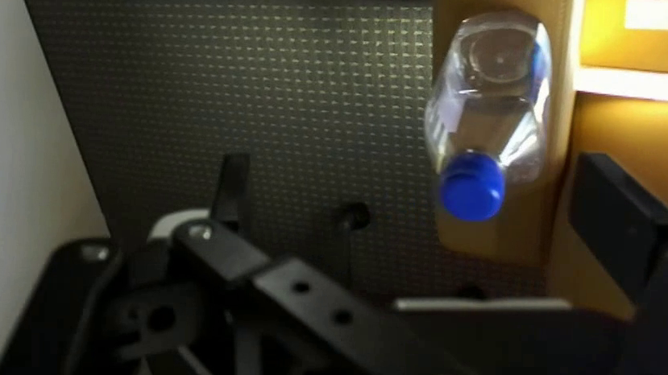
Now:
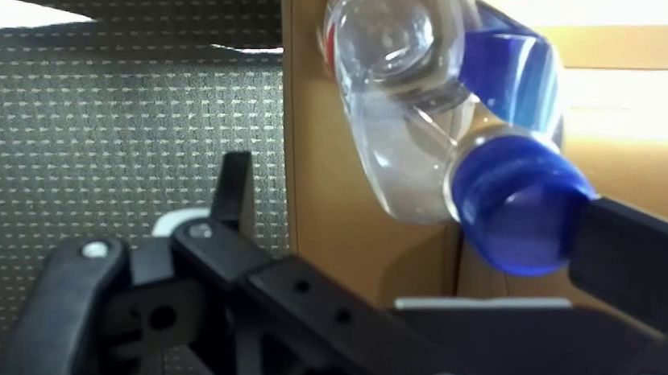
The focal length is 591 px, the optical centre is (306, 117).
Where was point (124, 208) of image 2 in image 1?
[321, 116]
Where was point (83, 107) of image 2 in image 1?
[291, 32]
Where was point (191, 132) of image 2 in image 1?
[378, 57]
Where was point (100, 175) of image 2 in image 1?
[303, 88]
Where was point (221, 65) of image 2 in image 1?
[406, 0]
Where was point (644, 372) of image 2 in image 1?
on the gripper
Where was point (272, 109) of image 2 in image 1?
hidden
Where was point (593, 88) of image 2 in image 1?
out of view
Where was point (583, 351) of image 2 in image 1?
on the gripper
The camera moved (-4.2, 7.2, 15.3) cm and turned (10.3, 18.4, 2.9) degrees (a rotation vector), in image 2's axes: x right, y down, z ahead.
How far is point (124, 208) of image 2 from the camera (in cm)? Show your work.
In image 1: (321, 116)
Lens distortion: small
Corrected for the turn = (321, 116) rotated by (-10.3, -18.4, -2.9) degrees = (127, 231)
Shift in y = 231 − 208 = 23 px
Pixels from centre = 231 − 117 = 114 px
Depth = (focal length × move down − pixels from centre × move ahead) / shift = (591 × 7.2 − 114 × 15.3) / 23 = (4255.2 − 1744.2) / 23 = 2511 / 23 = 109.2 cm
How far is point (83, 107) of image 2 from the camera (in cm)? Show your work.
In image 1: (291, 32)
Lens distortion: small
Corrected for the turn = (291, 32) rotated by (-10.3, -18.4, -2.9) degrees = (91, 144)
Shift in y = 144 − 107 = 37 px
Pixels from centre = 144 − 117 = 27 px
Depth = (focal length × move down − pixels from centre × move ahead) / shift = (591 × 7.2 − 27 × 15.3) / 37 = (4255.2 − 413.1) / 37 = 3842.1 / 37 = 103.8 cm
